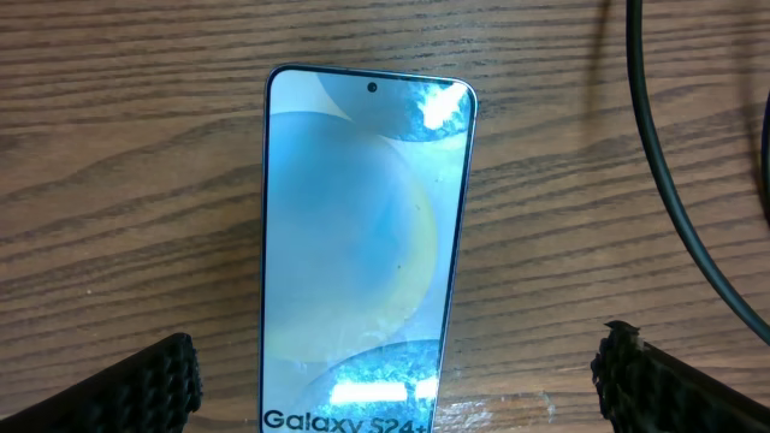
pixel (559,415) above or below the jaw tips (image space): Below.
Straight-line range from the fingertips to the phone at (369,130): 3 inches.
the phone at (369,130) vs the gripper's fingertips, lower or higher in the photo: Higher.
